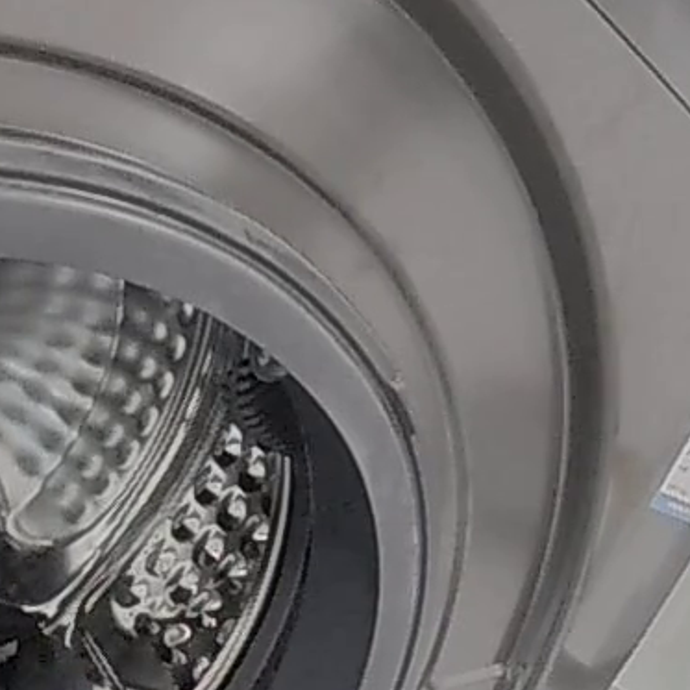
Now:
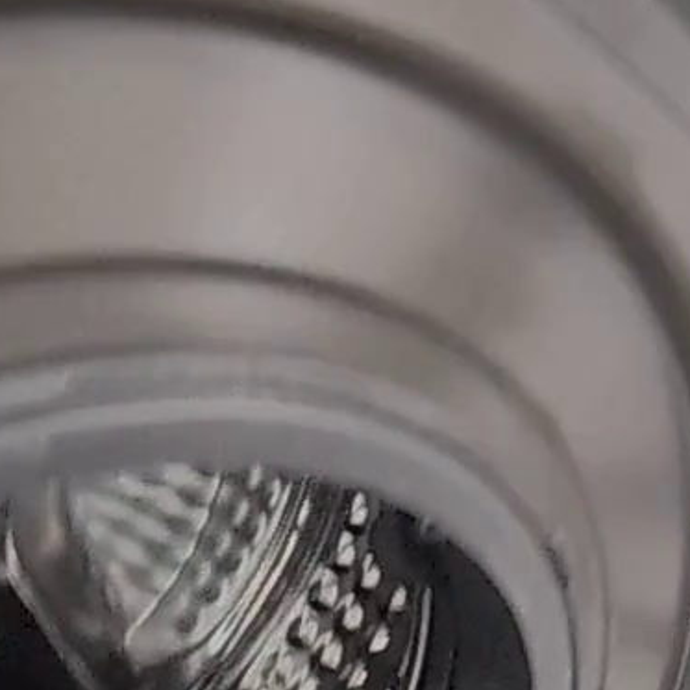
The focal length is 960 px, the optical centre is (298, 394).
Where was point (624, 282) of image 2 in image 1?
[473, 115]
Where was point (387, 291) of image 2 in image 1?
[207, 94]
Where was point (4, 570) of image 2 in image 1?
out of view
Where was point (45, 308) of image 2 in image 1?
out of view
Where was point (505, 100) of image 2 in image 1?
out of view
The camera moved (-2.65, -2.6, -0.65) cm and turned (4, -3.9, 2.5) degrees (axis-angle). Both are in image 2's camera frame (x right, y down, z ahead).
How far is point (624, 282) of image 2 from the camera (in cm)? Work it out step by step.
In image 1: (473, 115)
Lens distortion: too large to triangulate
Depth by eye ≈ 23.3 cm
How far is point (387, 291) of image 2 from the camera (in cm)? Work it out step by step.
In image 1: (207, 94)
Lens distortion: too large to triangulate
Depth by eye ≈ 20.4 cm
